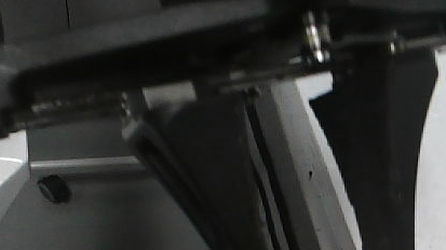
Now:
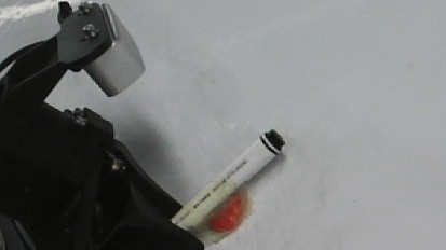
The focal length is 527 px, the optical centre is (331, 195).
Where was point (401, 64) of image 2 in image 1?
out of view
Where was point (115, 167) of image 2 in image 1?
moved
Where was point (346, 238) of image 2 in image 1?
out of view
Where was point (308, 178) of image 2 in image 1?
out of view
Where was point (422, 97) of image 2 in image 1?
out of view
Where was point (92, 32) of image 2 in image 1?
moved
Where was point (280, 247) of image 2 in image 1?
out of view
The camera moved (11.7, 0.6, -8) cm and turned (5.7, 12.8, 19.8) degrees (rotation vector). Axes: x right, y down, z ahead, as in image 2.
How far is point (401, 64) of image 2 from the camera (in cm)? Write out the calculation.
Match in image 1: out of view, so can't triangulate
Depth by eye ≈ 33.6 cm
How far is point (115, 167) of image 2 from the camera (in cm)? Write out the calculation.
Match in image 1: it moved, so can't triangulate
Depth by eye ≈ 30.8 cm
